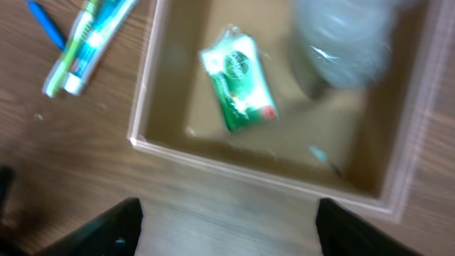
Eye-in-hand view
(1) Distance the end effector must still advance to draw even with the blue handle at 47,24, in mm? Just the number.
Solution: 252
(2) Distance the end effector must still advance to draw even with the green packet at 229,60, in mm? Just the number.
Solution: 192
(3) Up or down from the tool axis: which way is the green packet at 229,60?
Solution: up
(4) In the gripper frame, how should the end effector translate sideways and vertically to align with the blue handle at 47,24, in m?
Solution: left 0.233 and up 0.069
